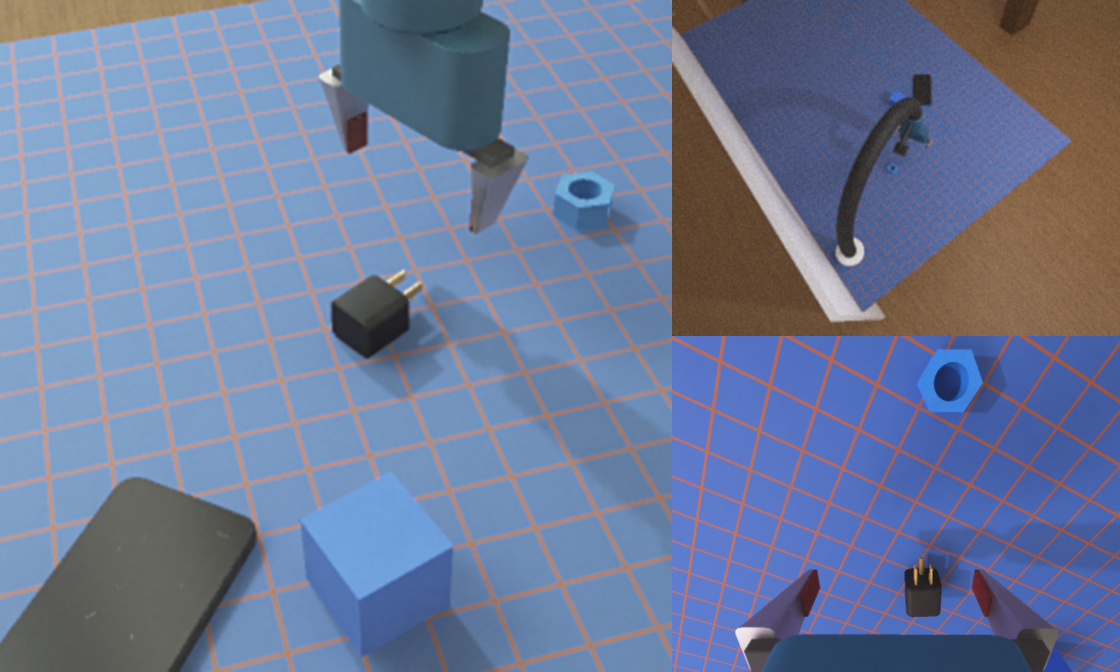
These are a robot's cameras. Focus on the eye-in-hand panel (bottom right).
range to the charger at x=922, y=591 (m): 0.183
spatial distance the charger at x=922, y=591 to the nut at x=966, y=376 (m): 0.156
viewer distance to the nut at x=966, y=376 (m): 0.134
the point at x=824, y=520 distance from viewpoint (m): 0.186
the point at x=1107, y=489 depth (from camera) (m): 0.179
